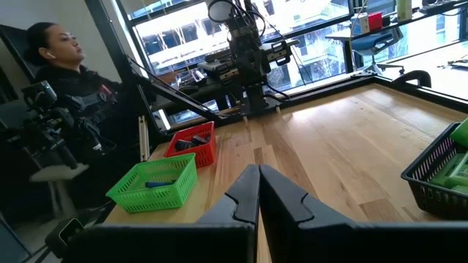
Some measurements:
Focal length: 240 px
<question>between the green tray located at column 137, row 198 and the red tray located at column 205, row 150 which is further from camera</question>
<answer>the red tray</answer>
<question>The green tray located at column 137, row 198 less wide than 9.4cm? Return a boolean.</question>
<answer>false</answer>
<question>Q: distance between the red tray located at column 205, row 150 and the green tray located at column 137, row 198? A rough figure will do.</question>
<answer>approximately 17cm</answer>
